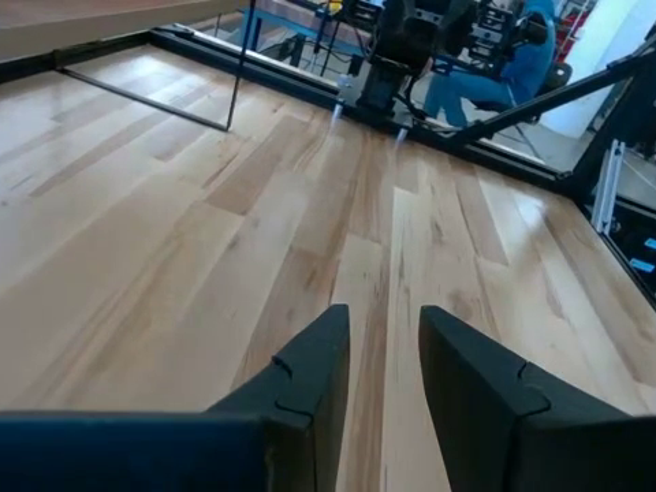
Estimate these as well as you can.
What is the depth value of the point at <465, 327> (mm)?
90 millimetres, roughly.
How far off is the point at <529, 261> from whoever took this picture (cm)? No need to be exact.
Roughly 49 centimetres.
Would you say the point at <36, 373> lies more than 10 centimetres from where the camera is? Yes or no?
yes
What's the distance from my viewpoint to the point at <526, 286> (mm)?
439 millimetres from the camera.
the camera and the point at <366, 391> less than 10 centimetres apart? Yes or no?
no
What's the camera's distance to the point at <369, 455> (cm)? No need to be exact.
Maybe 24 centimetres.
